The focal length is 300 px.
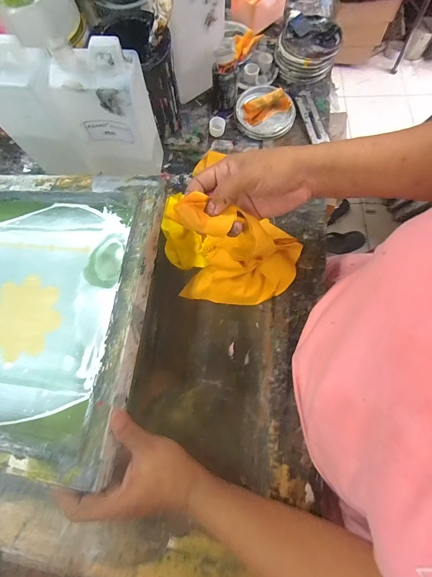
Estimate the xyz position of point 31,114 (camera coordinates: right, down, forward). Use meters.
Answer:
(-0.230, -0.217, 0.343)

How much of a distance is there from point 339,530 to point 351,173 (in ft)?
1.205

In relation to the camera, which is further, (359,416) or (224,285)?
(224,285)

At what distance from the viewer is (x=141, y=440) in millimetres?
344

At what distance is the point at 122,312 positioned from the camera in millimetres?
346

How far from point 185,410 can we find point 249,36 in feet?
2.193

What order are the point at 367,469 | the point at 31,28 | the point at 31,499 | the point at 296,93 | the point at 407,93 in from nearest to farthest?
the point at 367,469 → the point at 31,28 → the point at 31,499 → the point at 296,93 → the point at 407,93

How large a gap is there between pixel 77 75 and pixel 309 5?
1.858ft

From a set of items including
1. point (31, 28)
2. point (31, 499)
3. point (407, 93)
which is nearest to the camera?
point (31, 28)

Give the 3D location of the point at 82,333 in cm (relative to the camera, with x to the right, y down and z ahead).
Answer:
(-17.1, 5.5, 38.5)

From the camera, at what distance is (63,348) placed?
0.384 metres

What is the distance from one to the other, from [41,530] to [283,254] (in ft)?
1.516

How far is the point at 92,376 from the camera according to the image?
14.67 inches

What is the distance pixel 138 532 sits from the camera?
397mm

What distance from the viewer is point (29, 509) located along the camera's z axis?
15.75 inches

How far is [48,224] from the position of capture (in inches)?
16.82

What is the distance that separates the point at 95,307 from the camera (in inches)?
15.46

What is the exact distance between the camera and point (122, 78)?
302 millimetres

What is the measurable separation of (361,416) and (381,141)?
0.270 meters

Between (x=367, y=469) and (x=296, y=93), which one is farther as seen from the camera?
(x=296, y=93)

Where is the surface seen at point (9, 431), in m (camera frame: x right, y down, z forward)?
(-0.243, 0.165, 0.365)

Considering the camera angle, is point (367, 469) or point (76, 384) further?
point (76, 384)

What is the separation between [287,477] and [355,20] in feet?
5.799
